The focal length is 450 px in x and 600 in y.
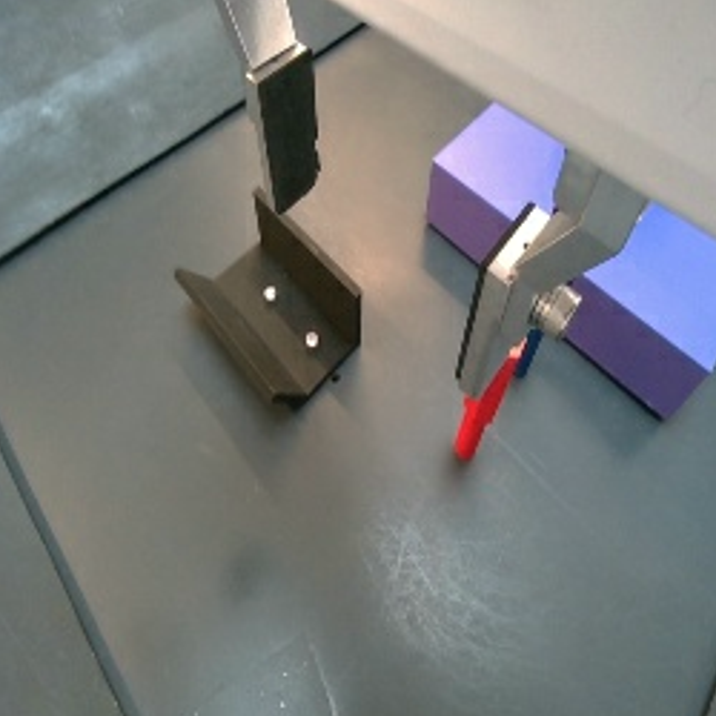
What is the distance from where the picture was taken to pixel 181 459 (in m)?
0.314

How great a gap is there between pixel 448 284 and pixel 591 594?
205 millimetres

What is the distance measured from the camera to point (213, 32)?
1.563 ft

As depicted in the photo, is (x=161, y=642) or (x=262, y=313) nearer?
(x=161, y=642)

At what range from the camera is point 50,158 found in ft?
1.328

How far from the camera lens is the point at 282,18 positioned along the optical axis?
14.6 centimetres

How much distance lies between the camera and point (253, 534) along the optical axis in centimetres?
29.3

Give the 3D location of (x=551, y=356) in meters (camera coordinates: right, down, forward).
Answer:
(0.155, -0.001, 0.358)

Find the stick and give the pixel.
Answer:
(488, 405)

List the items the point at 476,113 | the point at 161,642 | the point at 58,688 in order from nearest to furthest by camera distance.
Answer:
the point at 58,688 → the point at 161,642 → the point at 476,113

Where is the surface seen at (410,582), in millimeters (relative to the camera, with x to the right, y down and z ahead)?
(33, 107, 281)

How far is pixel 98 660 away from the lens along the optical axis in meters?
0.259

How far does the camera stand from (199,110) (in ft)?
1.551

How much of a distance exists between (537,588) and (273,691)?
16.7 centimetres

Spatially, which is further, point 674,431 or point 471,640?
point 674,431

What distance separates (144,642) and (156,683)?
0.019 metres

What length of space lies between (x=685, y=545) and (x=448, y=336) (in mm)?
192

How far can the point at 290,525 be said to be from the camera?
296 mm
